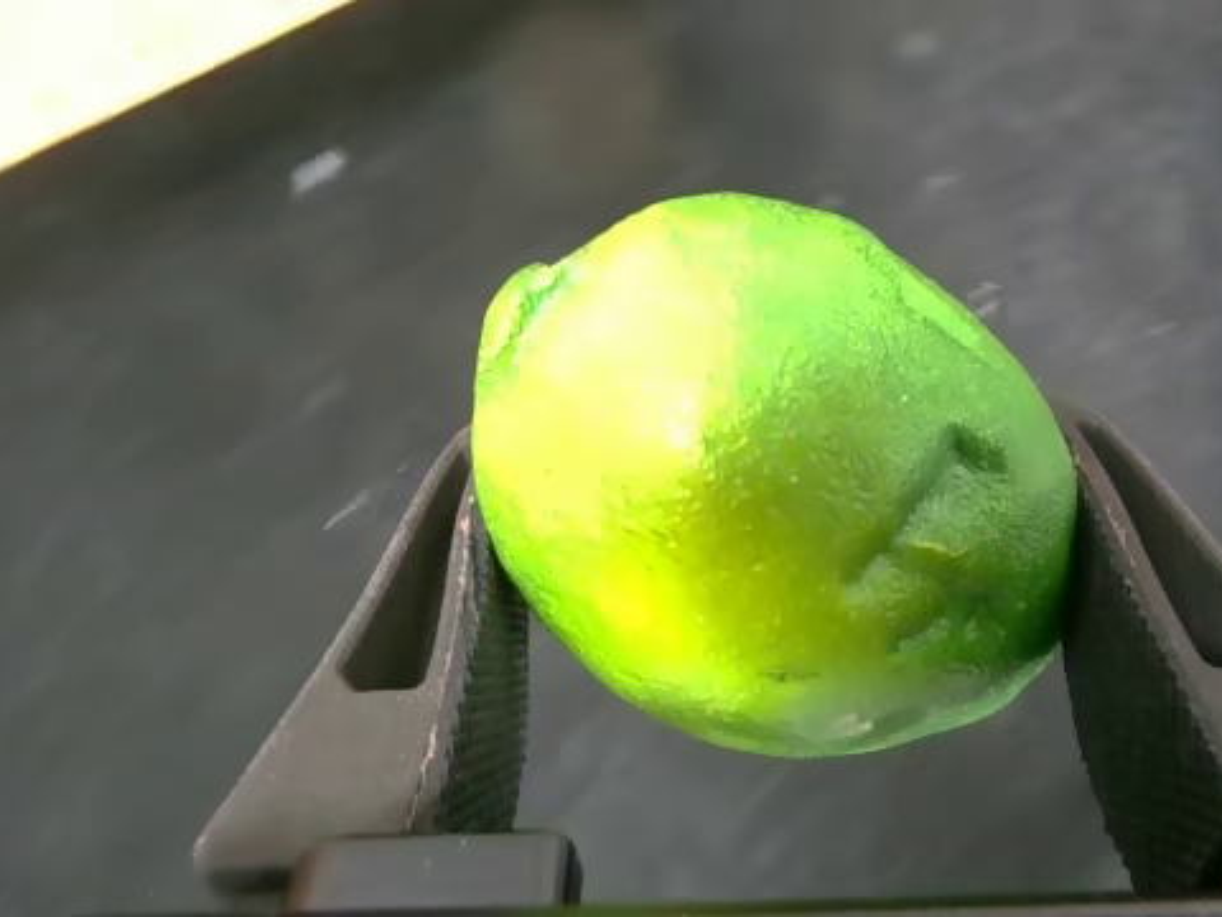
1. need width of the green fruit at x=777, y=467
0.069 m
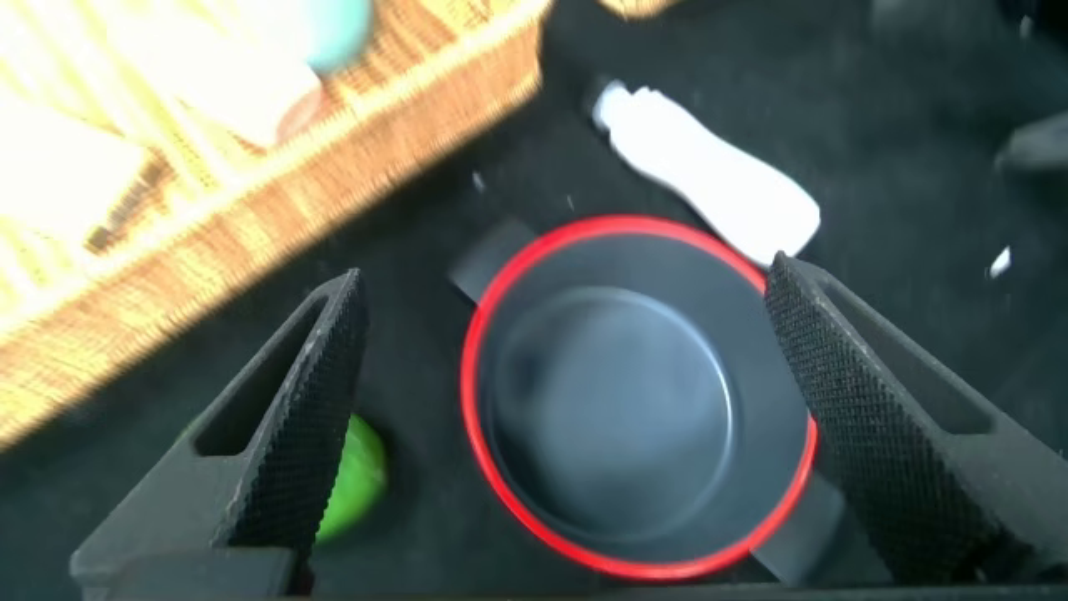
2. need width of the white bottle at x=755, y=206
0.038 m
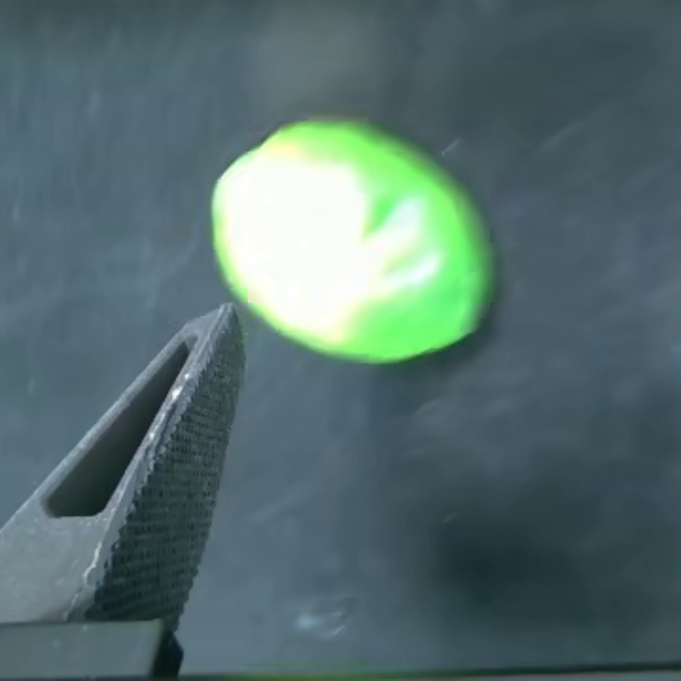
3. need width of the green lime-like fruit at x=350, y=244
0.086 m
